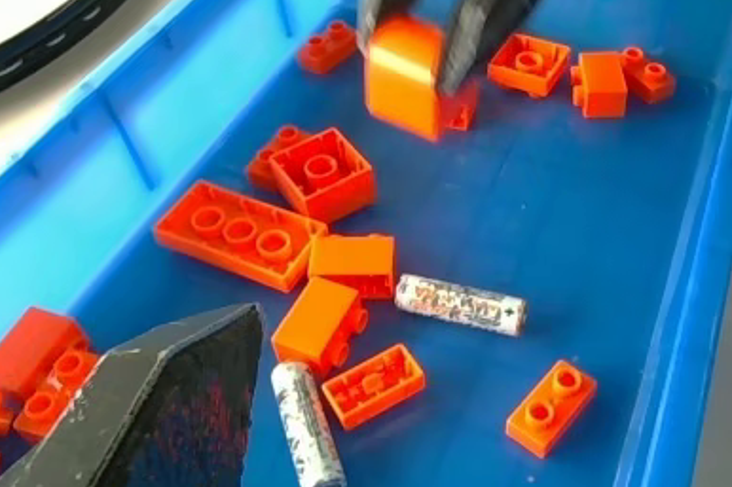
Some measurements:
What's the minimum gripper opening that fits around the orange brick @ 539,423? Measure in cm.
1.6 centimeters
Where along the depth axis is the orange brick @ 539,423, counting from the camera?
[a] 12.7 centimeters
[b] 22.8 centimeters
b
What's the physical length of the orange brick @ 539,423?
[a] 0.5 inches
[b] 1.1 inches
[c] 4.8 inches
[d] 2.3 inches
b
